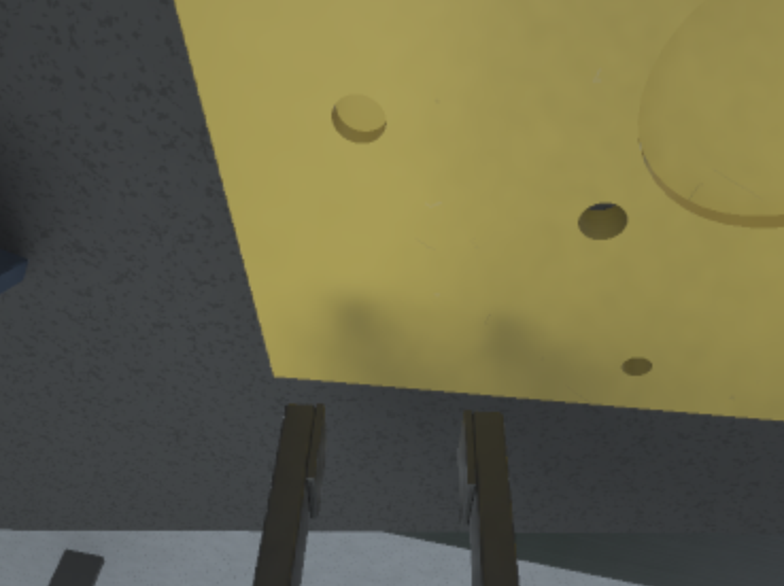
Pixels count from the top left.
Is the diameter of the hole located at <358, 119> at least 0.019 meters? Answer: No
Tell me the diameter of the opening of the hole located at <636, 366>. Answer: 0.007 meters
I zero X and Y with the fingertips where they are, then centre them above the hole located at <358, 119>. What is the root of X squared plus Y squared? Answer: 0.046 meters
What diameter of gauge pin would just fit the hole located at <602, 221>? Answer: 0.010 meters
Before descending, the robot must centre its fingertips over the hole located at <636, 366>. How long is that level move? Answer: 0.059 meters
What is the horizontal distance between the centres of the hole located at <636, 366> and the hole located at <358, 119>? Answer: 0.093 meters
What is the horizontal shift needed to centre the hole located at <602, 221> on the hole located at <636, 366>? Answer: 0.048 meters
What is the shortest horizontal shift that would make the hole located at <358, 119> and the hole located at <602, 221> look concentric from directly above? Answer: 0.053 meters
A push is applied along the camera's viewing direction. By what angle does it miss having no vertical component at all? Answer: 44°
